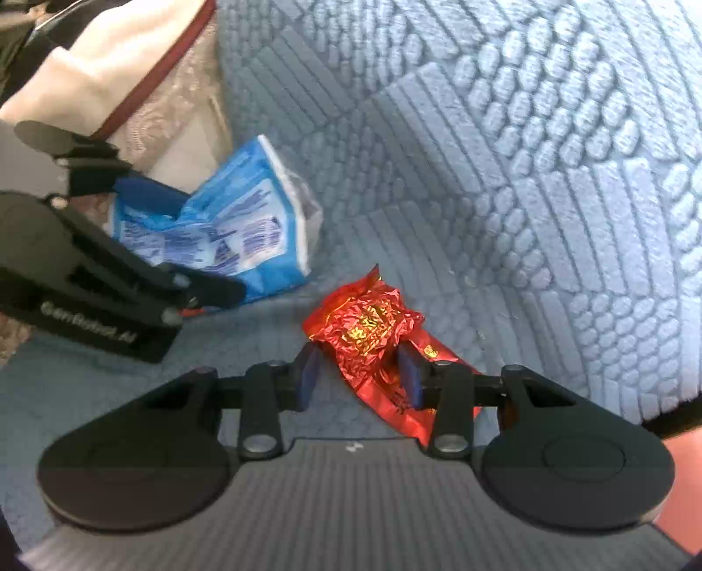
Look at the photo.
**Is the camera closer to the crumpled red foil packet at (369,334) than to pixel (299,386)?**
no

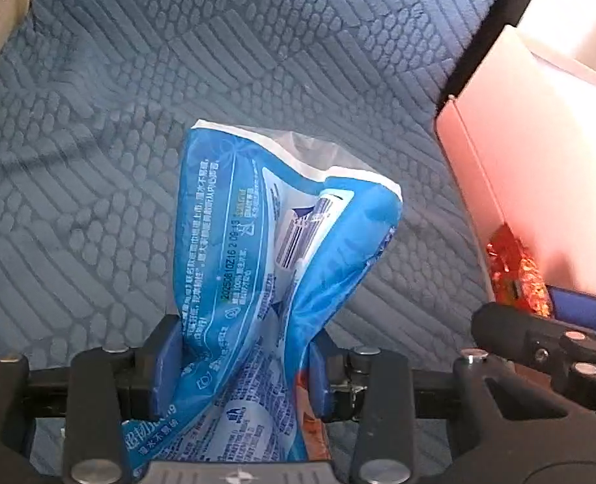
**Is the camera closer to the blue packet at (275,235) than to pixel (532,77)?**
yes

